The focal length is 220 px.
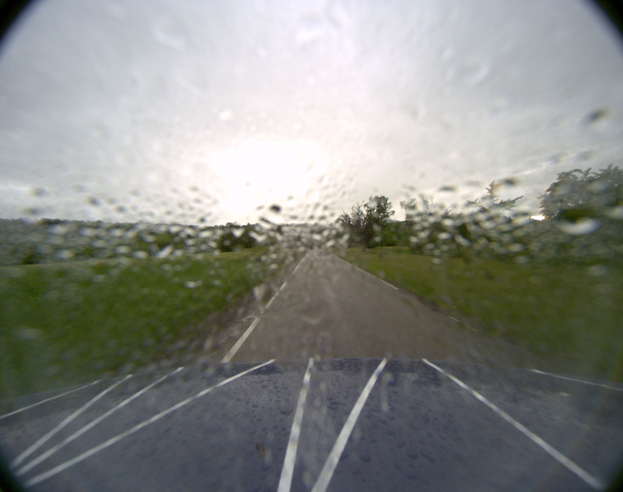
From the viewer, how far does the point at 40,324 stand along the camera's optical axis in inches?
149

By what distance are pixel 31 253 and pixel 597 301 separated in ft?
339

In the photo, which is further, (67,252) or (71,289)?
(67,252)

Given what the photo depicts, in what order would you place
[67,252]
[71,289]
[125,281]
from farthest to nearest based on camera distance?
[67,252] > [125,281] > [71,289]

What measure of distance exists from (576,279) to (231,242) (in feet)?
232

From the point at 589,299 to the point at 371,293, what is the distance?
5860 mm

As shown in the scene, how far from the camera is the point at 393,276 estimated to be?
9.41 m

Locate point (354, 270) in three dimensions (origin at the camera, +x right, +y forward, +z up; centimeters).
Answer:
(317, 1650, -168)

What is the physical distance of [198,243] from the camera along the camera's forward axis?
71.7 m

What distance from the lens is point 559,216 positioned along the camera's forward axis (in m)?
21.5

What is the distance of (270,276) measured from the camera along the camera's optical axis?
39.1 ft

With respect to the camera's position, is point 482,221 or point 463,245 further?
point 463,245

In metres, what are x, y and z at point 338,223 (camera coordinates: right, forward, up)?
(4.42, 37.95, 4.28)

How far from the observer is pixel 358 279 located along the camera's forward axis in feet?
39.0

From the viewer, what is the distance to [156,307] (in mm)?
4834

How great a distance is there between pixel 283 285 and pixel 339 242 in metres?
57.9

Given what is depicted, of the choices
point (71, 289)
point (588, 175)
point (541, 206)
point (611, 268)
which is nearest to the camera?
point (71, 289)

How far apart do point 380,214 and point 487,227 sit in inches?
529

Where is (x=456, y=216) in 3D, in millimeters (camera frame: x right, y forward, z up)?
(18674, 28348, 4119)

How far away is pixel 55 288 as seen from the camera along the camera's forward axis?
7201mm

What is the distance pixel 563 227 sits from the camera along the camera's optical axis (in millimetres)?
20947

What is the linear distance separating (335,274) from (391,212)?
85.9 feet

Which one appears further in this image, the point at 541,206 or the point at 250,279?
the point at 541,206
